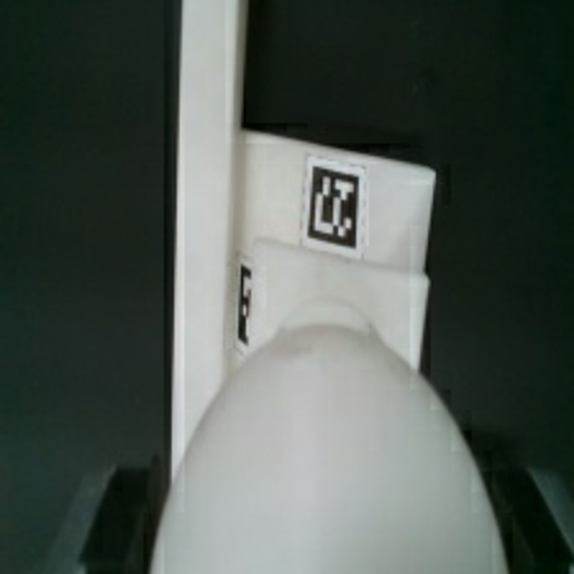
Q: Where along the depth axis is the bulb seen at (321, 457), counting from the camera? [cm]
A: about 5.9 cm
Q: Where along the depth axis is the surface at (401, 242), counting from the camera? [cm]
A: about 17.5 cm
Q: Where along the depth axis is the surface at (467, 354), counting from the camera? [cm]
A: about 19.9 cm
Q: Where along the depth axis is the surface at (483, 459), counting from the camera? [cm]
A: about 20.7 cm
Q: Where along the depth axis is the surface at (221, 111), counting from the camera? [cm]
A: about 15.5 cm
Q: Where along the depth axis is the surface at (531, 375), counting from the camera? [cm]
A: about 19.9 cm
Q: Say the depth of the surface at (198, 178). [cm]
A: about 15.9 cm
